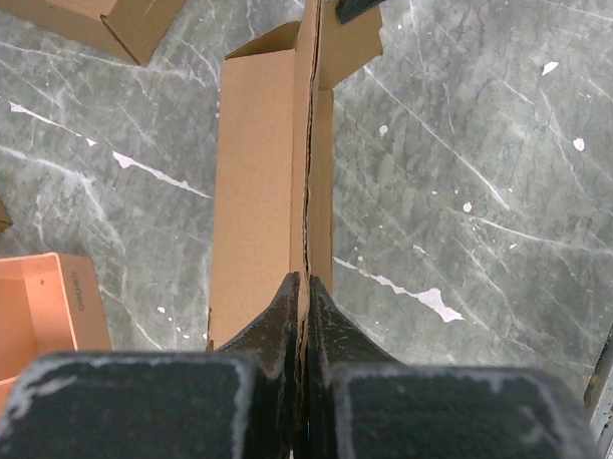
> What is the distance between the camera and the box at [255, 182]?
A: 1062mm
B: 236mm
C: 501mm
B
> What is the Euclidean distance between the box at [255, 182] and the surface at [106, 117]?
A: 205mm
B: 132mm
A
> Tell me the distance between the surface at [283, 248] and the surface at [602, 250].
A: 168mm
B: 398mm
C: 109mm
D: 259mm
D
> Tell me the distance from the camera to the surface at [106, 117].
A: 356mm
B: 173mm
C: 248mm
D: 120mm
A
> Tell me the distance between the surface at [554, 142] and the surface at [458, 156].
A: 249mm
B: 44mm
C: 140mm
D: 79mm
D
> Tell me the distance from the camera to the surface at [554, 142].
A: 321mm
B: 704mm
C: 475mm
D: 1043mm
A
